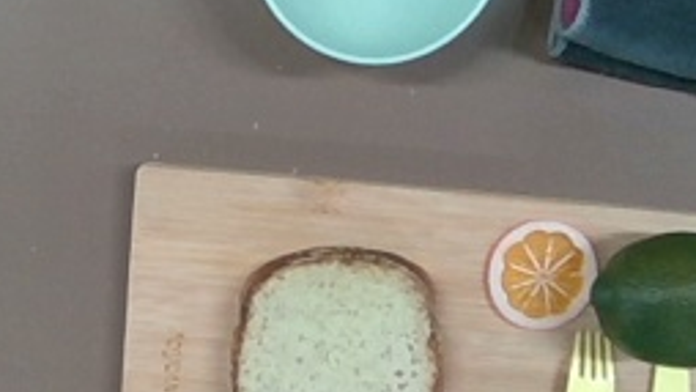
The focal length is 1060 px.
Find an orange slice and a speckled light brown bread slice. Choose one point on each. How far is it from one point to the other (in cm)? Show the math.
Orange slice: at (543, 261), depth: about 55.1 cm
Speckled light brown bread slice: at (338, 363), depth: about 56.7 cm
Gap across the image: about 11.9 cm
Depth gap = 56.7 - 55.1 = 1.6 cm
Total distance = sqrt(gap across the image^2 + depth gap^2) = sqrt(11.9^2 + 1.6^2) = 12.0 cm
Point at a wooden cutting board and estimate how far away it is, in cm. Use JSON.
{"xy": [209, 228], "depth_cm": 55.5}
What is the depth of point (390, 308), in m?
0.560
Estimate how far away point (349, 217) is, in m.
0.553
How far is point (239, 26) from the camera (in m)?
0.549
